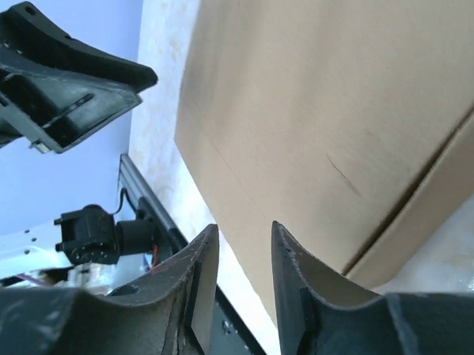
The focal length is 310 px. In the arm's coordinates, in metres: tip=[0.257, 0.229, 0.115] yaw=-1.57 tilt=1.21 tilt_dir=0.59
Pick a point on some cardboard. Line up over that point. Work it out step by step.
Cardboard: at (336, 119)
Spot straight below the gripper: (316, 224)
Offset right in the image ≈ 0.016 m
Offset up in the image ≈ 0.057 m
Image right, in the arm's axes = (cos(yaw), sin(yaw)) = (cos(-1.57), sin(-1.57)) = (0.001, -1.000)
Image up, in the arm's axes = (-sin(yaw), cos(yaw)) = (1.000, 0.001)
Move = offset right × image right + offset up × image up = 0.016 × (0.001, -1.000) + 0.057 × (1.000, 0.001) = (0.057, -0.016) m
New position = tip + move = (0.257, 0.229) + (0.057, -0.016) = (0.314, 0.213) m
Length of the move = √(0.057² + (-0.016)²) = 0.059 m
Already lined up (within 0.02 m)? 0.059 ≥ 0.02, so no
